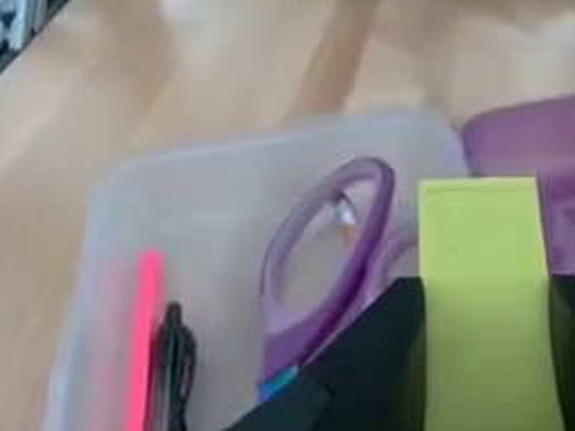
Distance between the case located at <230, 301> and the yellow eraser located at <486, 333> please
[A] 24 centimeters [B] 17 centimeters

[B] 17 centimeters

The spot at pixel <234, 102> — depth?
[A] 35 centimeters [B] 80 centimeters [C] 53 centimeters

[A] 35 centimeters

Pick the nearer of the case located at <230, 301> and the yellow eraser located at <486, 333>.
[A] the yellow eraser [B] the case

[A] the yellow eraser

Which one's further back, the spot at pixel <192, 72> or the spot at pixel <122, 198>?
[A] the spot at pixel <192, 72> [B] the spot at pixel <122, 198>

[A] the spot at pixel <192, 72>

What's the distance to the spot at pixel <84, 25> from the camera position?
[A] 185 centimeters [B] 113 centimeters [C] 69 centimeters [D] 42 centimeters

[D] 42 centimeters

